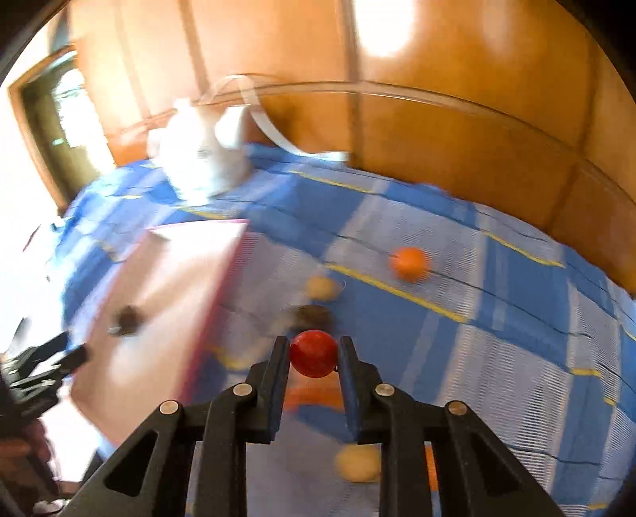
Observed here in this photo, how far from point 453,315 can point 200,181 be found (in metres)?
0.426

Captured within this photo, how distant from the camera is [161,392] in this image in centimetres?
19.8

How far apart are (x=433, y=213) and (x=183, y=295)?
36.0cm

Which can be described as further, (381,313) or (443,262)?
(443,262)

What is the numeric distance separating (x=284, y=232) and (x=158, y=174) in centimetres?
54.3

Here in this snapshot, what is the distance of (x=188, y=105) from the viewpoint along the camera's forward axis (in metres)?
0.307

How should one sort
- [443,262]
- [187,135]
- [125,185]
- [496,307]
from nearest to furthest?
[496,307], [443,262], [187,135], [125,185]

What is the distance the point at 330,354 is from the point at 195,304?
0.209m

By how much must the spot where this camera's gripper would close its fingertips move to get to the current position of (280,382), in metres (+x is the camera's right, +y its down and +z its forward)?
(-0.013, 0.003, -0.043)

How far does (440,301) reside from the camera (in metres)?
0.238

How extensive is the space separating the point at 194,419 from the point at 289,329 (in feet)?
0.582

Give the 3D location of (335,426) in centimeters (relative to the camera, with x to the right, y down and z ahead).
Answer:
(1.9, 12.5, 17.9)

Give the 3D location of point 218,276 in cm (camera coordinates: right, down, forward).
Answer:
(-10.0, -0.1, 24.7)

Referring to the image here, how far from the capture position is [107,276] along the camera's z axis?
0.326 meters

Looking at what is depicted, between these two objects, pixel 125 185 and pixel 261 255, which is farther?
pixel 125 185

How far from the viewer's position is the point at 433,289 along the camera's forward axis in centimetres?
24.8

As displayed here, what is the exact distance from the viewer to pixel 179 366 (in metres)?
0.215

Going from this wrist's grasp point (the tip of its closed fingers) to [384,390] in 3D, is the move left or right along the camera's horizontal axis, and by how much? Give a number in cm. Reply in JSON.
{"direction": "right", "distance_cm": 2.4}

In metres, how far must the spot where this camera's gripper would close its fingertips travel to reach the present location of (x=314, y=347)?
0.018

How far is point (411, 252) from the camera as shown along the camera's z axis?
0.800 ft

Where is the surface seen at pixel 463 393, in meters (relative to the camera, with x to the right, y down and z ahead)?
(0.140, 0.108, 0.177)

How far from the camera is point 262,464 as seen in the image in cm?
15.8

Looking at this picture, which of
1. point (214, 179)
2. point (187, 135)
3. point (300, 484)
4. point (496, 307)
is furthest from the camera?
point (214, 179)

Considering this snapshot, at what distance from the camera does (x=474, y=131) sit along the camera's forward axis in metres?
0.262

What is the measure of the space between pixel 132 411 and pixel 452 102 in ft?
1.899

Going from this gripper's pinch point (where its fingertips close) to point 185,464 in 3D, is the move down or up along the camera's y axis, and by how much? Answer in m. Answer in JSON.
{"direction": "down", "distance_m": 0.018}

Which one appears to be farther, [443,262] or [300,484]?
[443,262]
